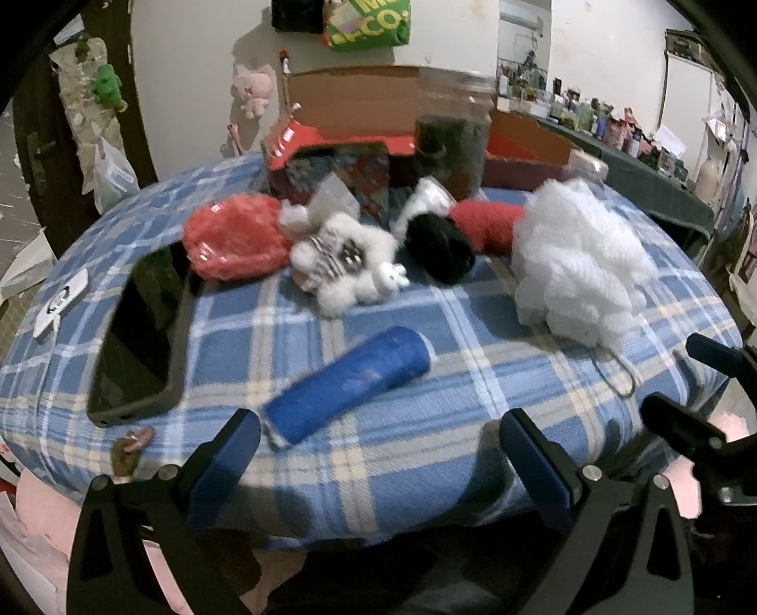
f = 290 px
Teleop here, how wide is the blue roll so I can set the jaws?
2.0 cm
